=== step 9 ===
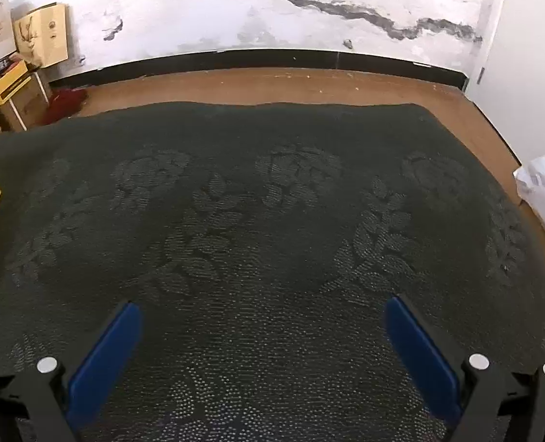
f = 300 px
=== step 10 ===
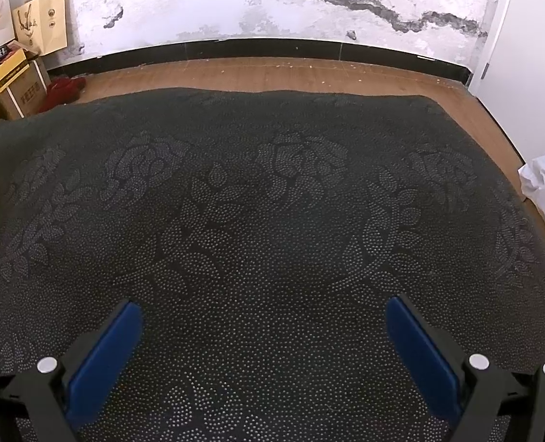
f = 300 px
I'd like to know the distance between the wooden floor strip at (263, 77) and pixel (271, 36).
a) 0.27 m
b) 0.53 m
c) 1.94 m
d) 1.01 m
a

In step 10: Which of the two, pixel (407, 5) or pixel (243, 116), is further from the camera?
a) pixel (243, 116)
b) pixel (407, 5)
b

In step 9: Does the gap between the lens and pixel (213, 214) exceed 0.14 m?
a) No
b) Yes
b

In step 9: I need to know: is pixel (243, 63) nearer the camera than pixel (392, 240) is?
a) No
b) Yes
a

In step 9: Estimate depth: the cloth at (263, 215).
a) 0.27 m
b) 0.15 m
a

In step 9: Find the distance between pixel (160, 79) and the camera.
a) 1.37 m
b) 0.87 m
a

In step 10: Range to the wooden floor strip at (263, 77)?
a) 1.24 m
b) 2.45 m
a

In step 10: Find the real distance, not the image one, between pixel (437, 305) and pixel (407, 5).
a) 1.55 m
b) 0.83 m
a

